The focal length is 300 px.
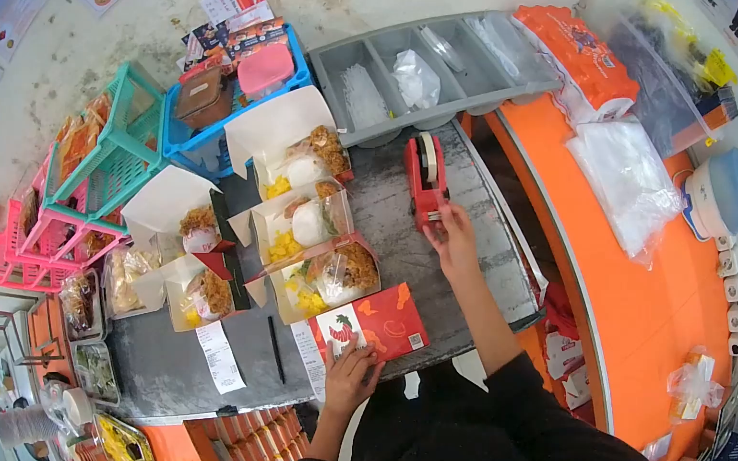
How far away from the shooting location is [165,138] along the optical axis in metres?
0.451

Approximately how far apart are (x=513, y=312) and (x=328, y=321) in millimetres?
331

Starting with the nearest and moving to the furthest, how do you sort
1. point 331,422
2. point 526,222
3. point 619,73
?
point 331,422 → point 619,73 → point 526,222

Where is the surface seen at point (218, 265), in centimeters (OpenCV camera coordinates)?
(-26.7, 5.9, 47.3)

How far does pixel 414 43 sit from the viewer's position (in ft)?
1.968

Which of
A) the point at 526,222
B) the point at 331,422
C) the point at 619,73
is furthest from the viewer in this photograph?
the point at 526,222

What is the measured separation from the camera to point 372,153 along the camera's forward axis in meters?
0.592

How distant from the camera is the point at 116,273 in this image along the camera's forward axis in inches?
22.53

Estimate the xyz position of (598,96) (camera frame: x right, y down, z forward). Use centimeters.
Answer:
(48.2, -29.4, 43.3)

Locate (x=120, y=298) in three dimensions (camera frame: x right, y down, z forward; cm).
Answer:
(-64.6, 16.3, 54.3)

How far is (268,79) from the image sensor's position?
1.393 ft

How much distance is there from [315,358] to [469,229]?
364 millimetres

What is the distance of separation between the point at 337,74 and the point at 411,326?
586 millimetres

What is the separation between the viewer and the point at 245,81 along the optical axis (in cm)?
42.9

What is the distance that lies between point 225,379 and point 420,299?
44.6cm

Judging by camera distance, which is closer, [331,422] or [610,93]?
[331,422]

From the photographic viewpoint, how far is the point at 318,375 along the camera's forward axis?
0.503m

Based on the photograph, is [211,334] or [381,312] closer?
[381,312]

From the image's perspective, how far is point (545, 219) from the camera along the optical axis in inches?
21.25

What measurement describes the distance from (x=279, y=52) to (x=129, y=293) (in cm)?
65.1

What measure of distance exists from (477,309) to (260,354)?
0.421m

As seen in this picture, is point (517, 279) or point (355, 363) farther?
point (517, 279)

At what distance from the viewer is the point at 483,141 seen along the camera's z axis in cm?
104.8
